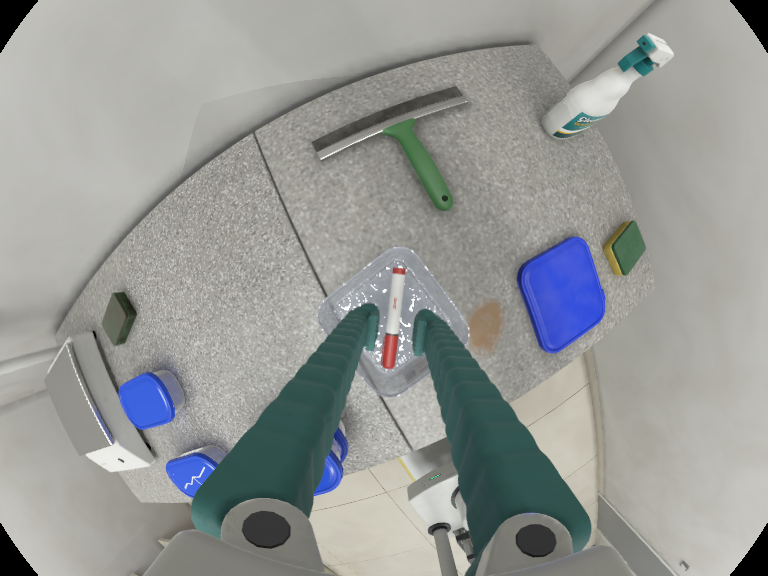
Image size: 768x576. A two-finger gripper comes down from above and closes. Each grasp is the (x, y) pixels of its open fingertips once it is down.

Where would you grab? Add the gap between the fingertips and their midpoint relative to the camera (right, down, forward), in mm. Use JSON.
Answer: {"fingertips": [[379, 316], [407, 319]], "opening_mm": 38, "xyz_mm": [12, 40, 364]}

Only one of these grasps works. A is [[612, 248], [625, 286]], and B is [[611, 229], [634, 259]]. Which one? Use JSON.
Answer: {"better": "B", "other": "finger_hits_object"}

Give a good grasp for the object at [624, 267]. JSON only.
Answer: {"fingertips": [[603, 240], [616, 280]]}

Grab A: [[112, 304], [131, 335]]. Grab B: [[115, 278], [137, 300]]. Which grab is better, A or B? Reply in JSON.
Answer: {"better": "A", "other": "slips"}

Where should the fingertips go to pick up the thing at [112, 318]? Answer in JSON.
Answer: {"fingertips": [[119, 287], [139, 318]]}

